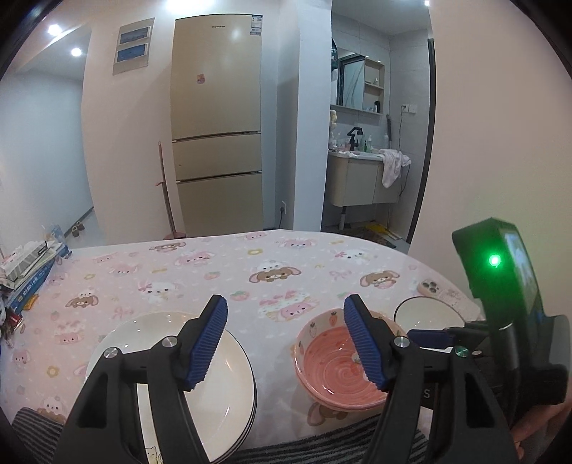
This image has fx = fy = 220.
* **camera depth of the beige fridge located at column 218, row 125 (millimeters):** 1083
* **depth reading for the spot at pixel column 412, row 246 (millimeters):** 630
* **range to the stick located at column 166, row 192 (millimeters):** 1391
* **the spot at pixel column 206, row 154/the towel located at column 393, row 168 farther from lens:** towel located at column 393, row 168
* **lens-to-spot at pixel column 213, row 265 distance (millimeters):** 438
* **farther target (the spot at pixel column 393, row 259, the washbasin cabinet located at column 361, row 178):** washbasin cabinet located at column 361, row 178
